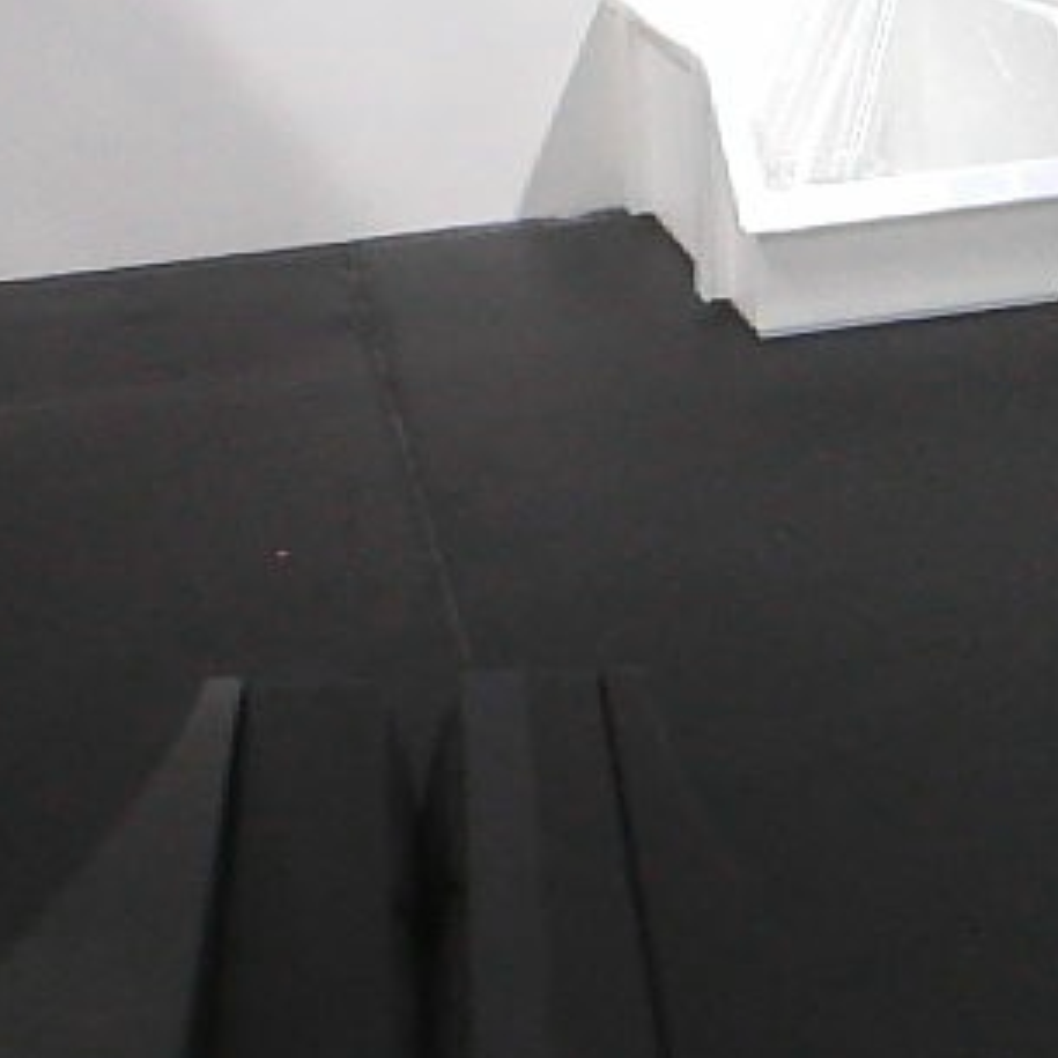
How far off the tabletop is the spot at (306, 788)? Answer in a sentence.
It's 200 millimetres up.
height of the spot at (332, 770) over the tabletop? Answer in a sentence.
It's 200 millimetres up.
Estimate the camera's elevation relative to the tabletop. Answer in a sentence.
The camera is at 260 millimetres.
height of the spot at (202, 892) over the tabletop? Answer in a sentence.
Its height is 202 millimetres.
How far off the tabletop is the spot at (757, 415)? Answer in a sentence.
It's 0 millimetres up.
